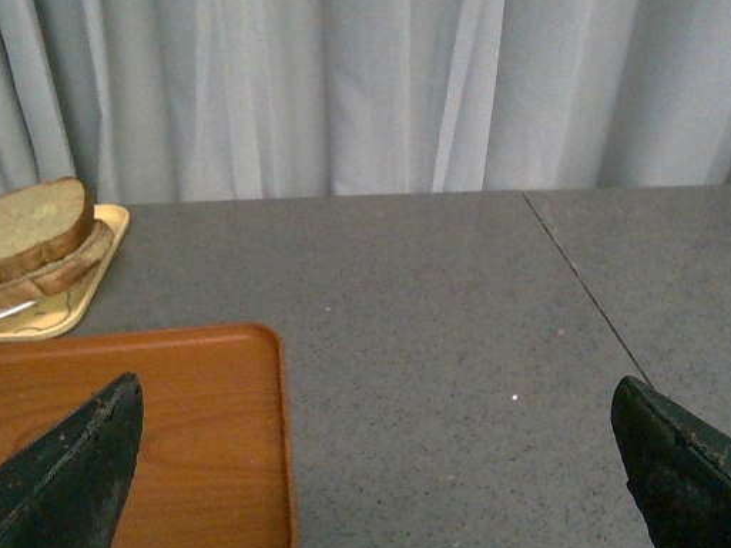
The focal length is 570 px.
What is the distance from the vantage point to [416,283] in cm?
54.4

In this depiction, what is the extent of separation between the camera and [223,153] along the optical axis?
0.644 metres

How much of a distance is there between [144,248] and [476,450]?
39.4 centimetres

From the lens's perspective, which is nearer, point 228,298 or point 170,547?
point 170,547

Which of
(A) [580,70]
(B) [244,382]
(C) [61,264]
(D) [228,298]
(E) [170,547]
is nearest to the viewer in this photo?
(E) [170,547]

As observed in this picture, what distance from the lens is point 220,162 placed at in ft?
2.133

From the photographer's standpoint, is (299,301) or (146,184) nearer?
(299,301)

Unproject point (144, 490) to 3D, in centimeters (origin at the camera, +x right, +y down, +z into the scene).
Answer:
(-13.9, 13.6, 35.0)

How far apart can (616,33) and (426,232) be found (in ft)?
0.987

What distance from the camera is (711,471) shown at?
0.079 m

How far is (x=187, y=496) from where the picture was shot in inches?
13.70

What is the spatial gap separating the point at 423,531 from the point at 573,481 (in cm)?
10.5

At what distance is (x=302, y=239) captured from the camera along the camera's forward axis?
60.7cm

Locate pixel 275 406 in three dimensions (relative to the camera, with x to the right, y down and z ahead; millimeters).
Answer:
(-66, 96, 411)

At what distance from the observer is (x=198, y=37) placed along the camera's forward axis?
0.558 meters

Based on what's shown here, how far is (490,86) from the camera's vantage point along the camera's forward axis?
60.7 cm

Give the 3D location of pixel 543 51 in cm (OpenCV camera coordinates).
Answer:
(18.5, -23.2, 59.8)

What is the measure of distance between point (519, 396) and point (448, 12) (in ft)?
1.227

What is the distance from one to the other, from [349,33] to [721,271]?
438 millimetres

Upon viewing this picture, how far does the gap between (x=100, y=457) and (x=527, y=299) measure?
19.01 inches

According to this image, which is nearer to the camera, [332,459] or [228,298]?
[332,459]

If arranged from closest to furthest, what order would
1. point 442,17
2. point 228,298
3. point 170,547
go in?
point 170,547
point 228,298
point 442,17

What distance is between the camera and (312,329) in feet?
1.587
